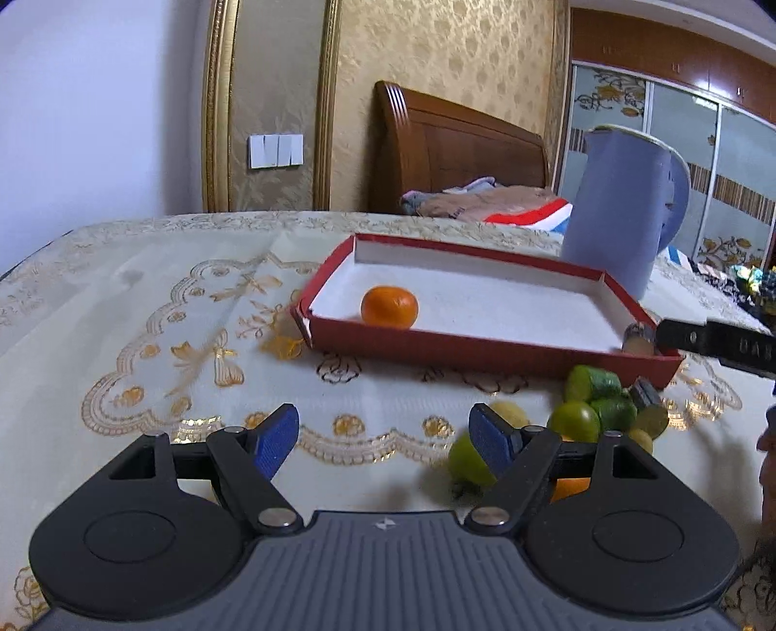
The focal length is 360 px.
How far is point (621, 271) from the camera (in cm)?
41.5
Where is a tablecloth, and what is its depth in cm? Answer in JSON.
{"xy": [146, 311], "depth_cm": 28.9}
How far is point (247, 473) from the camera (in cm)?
7.3
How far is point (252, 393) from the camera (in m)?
0.22
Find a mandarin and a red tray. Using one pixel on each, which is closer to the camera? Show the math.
Mandarin: at (389, 306), depth ≈ 27.6 cm
Red tray: at (485, 346), depth ≈ 24.2 cm
Depths: 24.2 < 27.6
Answer: red tray
